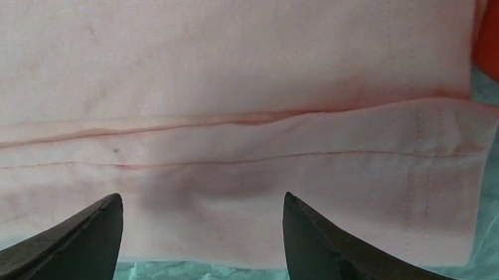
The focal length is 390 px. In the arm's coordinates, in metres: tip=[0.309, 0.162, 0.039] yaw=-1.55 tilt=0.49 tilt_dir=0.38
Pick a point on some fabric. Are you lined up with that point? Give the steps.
Fabric: pixel (199, 70)
Spot straight below the gripper: (214, 174)
Gap right in the image ≈ -0.006 m
Gap up in the image ≈ 0.046 m
Image right, in the arm's axes = (cos(yaw), sin(yaw)) = (cos(-1.55), sin(-1.55)) = (0.021, -1.000)
Image up, in the arm's axes = (-sin(yaw), cos(yaw)) = (1.000, 0.021)
Move = gap right × image right + gap up × image up = -0.006 × (0.021, -1.000) + 0.046 × (1.000, 0.021) = (0.046, 0.007) m
Target = tip + move = (0.309, 0.162) + (0.046, 0.007) = (0.355, 0.169) m
Length of the move = √(0.046² + 0.007²) = 0.047 m
Lined up (within 0.02 m)? 0.047 ≥ 0.02, so no
